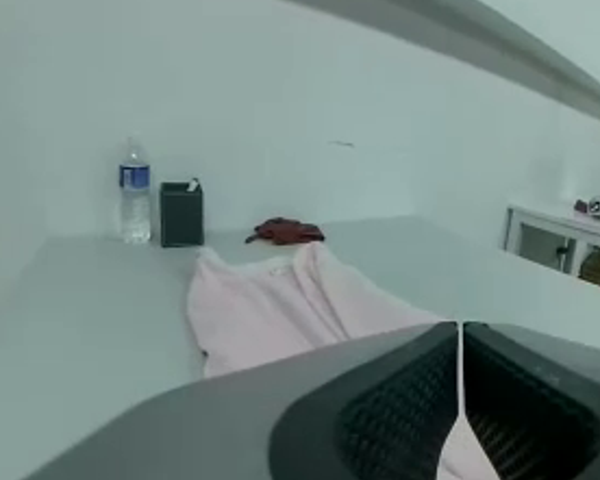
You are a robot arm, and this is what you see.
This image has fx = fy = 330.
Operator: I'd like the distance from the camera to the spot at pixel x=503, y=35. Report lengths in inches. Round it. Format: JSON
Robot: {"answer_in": 36}
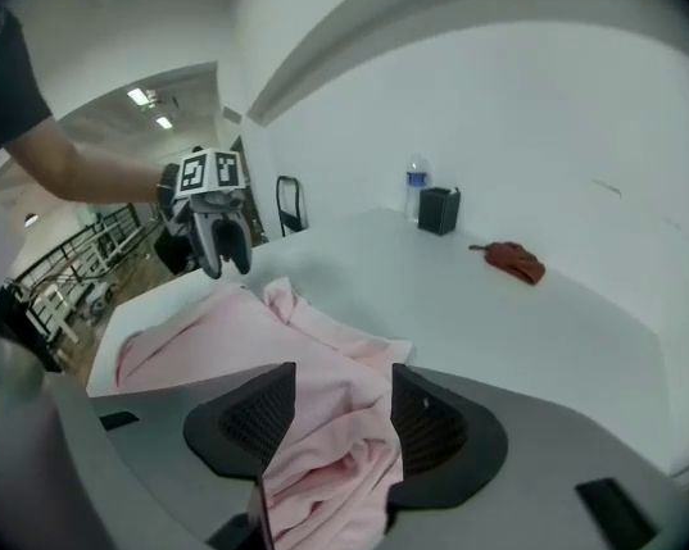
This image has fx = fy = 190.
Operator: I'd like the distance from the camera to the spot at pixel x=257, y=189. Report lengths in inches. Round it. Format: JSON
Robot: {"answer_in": 75}
